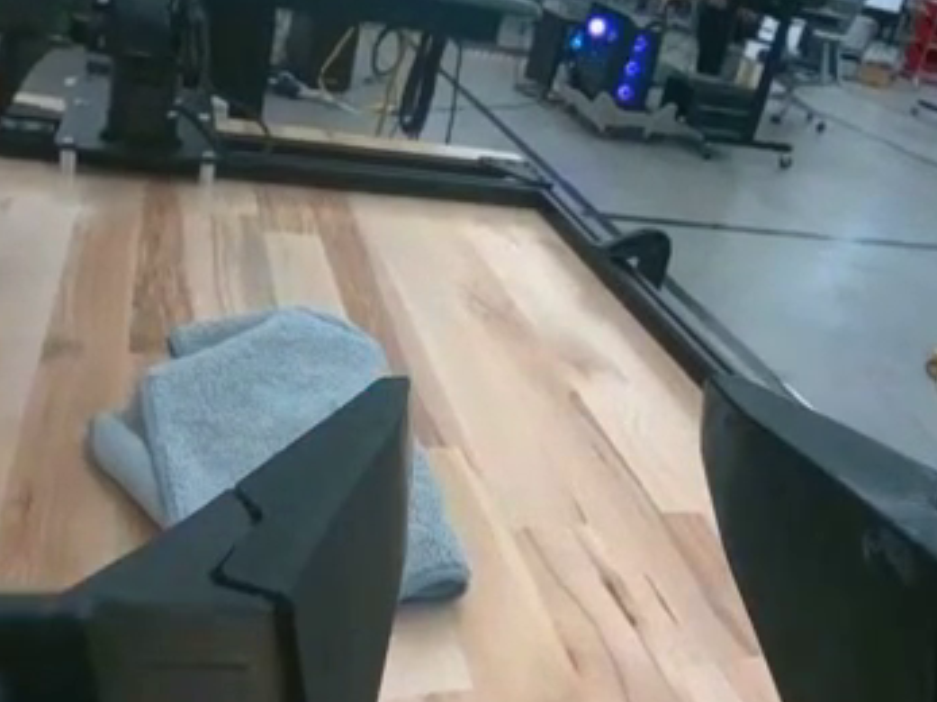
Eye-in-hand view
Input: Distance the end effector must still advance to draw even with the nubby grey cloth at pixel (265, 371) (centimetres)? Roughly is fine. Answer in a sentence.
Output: Along the tool axis, the nubby grey cloth at pixel (265, 371) sits beyond the tool tip by 29 cm.
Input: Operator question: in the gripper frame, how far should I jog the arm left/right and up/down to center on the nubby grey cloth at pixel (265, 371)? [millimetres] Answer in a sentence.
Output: To center the nubby grey cloth at pixel (265, 371) on the tool axis, the gripper moves 115 mm left and 152 mm down.
